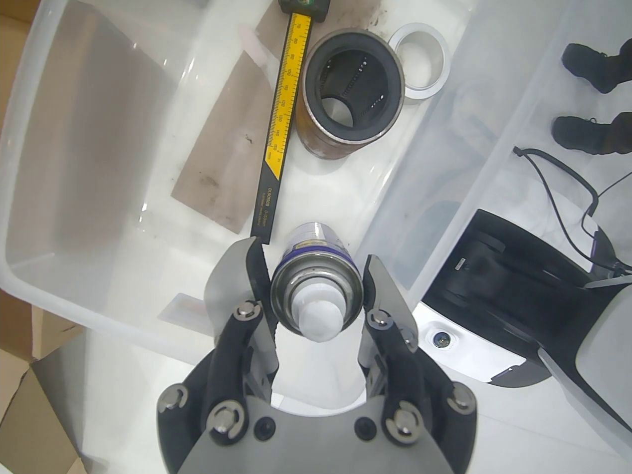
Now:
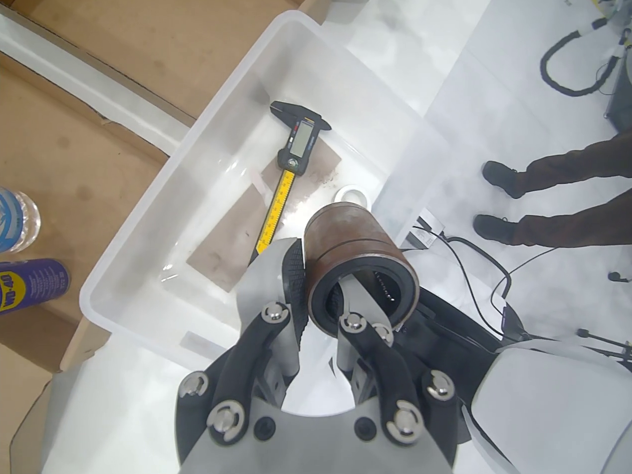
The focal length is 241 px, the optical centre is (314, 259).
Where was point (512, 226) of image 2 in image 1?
[603, 129]
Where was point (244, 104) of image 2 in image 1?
out of view
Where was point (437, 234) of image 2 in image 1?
[510, 146]
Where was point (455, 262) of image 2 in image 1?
[537, 177]
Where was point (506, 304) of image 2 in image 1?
[599, 228]
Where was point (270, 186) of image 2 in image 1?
[273, 50]
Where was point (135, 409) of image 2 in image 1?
[156, 383]
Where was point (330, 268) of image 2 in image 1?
moved
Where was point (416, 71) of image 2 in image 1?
out of view
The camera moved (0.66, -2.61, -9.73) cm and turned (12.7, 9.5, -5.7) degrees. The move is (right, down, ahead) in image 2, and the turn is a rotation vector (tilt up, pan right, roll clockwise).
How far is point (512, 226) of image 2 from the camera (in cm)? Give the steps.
Same point in image 1: (603, 129)
Lens distortion: too large to triangulate
Depth by eye ≈ 108.6 cm
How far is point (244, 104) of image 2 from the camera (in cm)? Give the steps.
Same point in image 1: out of view, so can't triangulate
Depth by eye ≈ 21.6 cm
